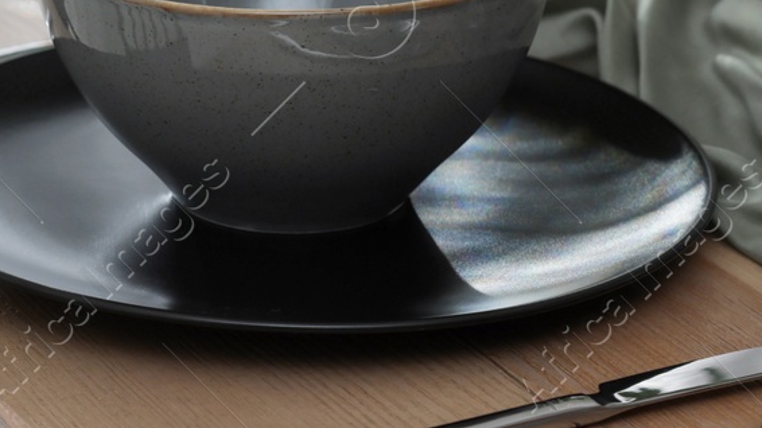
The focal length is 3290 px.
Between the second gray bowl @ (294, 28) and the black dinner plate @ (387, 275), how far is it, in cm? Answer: Best guess: 8.2 cm.
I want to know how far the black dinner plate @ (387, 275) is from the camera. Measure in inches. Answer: I'd say 36.6 in.
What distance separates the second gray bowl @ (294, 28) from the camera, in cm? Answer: Depth: 90.2 cm.
